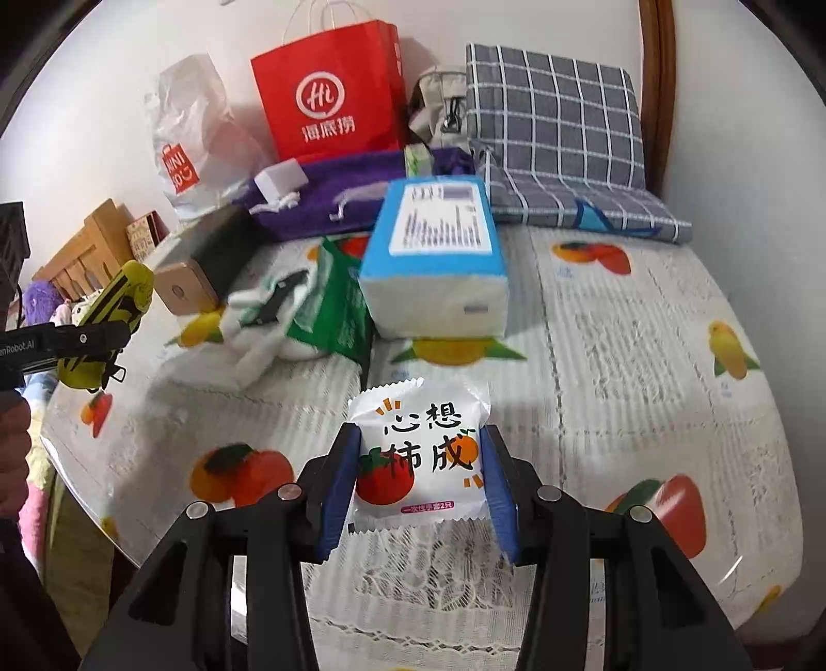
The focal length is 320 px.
If you stood in front of the camera looking at it, would the grey checked cushion @ (558, 124) be on your left?
Options: no | yes
yes
Compared with the white packet @ (421, 460), does the green packet @ (331, 305) have more room between it and the photo's top edge?
Options: yes | no
no
Which way should the camera pan to push the grey checked cushion @ (558, 124) further from the centre of the view, left or right?
Options: right | left
left
